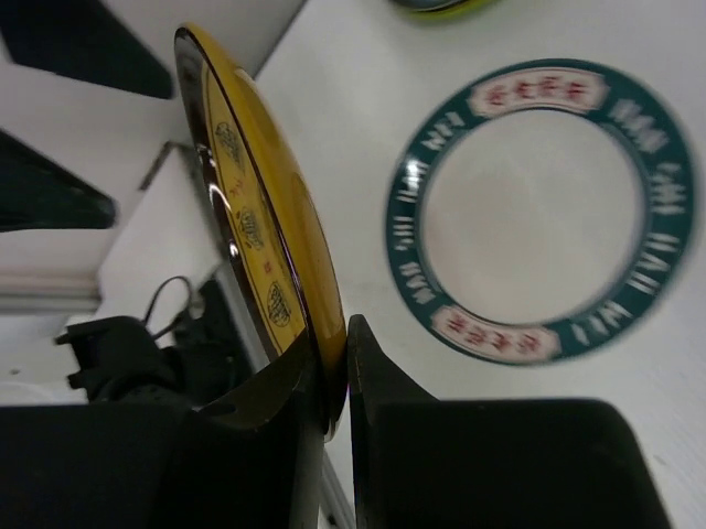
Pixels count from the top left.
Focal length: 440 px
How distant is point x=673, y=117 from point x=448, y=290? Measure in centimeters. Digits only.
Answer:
15.2
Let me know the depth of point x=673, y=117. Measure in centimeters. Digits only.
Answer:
21.3
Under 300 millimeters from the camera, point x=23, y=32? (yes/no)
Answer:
yes
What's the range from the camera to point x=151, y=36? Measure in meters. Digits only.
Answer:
0.467
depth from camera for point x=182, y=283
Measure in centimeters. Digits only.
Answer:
51.9
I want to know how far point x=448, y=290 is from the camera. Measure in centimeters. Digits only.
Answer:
28.9
